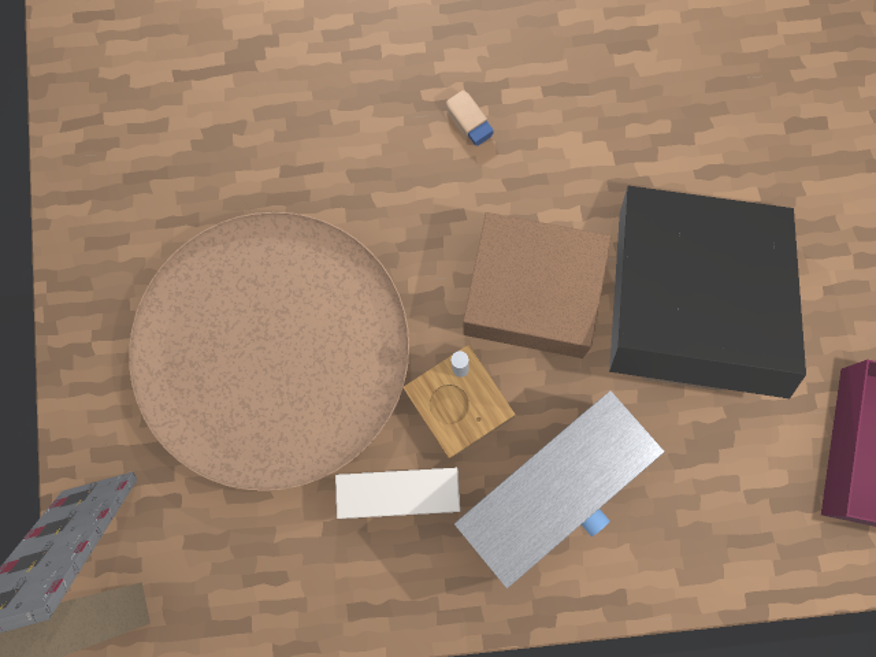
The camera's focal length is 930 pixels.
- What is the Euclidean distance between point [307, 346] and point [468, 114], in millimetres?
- About 278 mm
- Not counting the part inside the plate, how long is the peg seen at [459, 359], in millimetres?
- About 59 mm
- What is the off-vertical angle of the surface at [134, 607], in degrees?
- About 0°
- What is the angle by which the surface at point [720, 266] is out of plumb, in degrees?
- About 66°
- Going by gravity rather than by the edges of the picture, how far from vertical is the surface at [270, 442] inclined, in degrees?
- About 90°
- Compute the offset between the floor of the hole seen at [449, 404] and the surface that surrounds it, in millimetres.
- About 6 mm
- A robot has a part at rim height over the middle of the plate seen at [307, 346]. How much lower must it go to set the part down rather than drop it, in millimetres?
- About 18 mm
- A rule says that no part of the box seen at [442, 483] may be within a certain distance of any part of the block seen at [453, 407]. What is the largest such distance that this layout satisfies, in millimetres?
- About 9 mm
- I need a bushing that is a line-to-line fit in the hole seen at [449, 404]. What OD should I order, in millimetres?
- About 36 mm
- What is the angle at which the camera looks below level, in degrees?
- About 79°
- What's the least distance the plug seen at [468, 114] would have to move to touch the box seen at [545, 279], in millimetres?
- About 88 mm
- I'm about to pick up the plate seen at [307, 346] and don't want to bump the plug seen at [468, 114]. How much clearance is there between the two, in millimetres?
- About 150 mm
